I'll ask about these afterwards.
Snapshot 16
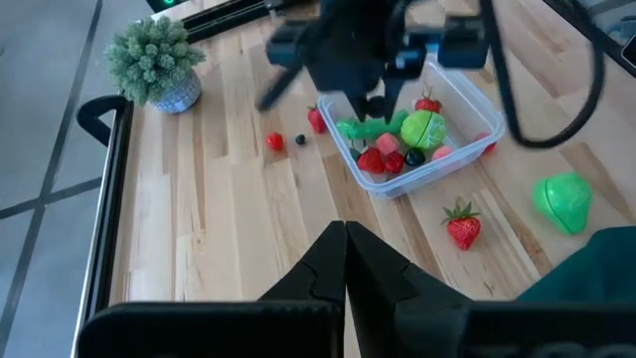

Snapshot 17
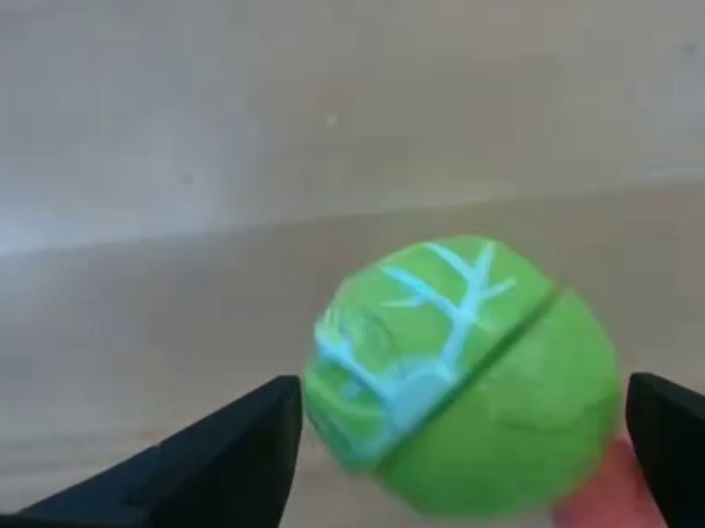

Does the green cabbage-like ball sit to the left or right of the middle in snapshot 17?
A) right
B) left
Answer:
A
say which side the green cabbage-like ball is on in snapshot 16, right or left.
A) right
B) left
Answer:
A
